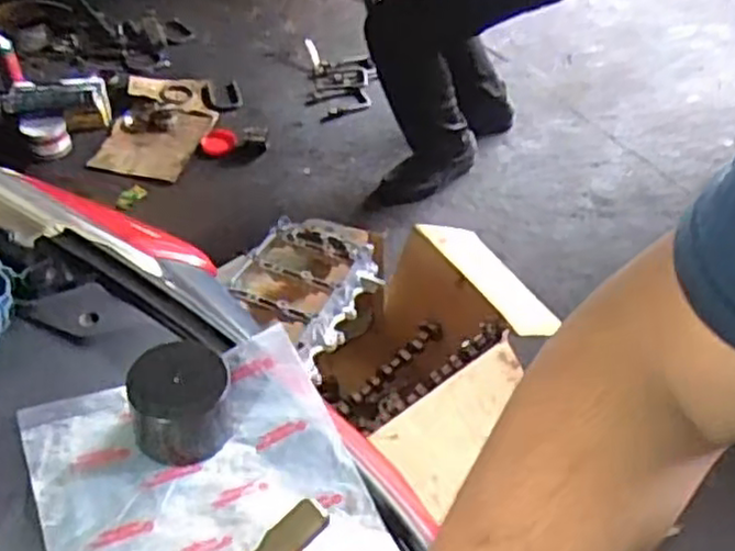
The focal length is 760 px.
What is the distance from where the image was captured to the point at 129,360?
0.539 meters

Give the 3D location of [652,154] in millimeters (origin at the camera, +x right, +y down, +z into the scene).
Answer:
(879, -372, 2319)

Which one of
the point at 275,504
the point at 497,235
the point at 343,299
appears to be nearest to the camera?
the point at 275,504

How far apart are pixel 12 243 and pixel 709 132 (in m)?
2.313

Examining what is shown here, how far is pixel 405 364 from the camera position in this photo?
1.504 meters

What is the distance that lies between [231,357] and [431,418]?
73.8 cm

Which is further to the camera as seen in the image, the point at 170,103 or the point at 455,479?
the point at 170,103

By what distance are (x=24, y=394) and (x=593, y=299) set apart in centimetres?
37.5

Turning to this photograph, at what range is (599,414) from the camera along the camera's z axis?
0.323 meters

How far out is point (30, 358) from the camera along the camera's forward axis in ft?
1.754

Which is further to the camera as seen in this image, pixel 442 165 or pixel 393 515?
pixel 442 165

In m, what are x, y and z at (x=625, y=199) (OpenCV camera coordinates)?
(0.735, -0.216, 2.140)

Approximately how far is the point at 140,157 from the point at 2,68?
1.777ft

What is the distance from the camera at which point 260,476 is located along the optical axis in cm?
48.8

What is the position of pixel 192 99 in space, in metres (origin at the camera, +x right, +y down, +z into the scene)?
(-0.545, -0.553, 2.425)

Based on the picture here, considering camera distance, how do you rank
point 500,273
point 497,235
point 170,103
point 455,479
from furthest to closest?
point 170,103 → point 497,235 → point 500,273 → point 455,479

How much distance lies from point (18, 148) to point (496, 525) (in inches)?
85.80

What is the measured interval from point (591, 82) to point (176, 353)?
97.47 inches

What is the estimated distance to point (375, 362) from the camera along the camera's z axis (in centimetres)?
158.4

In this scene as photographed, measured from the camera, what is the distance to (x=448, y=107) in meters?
1.991

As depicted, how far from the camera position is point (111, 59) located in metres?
2.678

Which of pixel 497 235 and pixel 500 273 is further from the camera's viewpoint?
pixel 497 235

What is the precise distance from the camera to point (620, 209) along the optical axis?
6.895 ft
